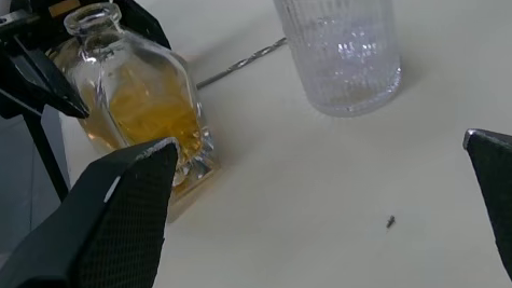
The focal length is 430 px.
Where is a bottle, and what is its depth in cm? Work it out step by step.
Pixel: (137, 90)
Endpoints: (81, 125), (189, 76)
Size in the image = sqrt((189 - 81)^2 + (125 - 76)^2) = 119 px
Actual size ≈ 6.5 cm
Distance from the camera = focal length * actual size / size in the image = 430 * 6.5 / 119 = 23.5 cm
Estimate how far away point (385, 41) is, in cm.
25.6
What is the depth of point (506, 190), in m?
0.09
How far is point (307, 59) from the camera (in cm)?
26.6
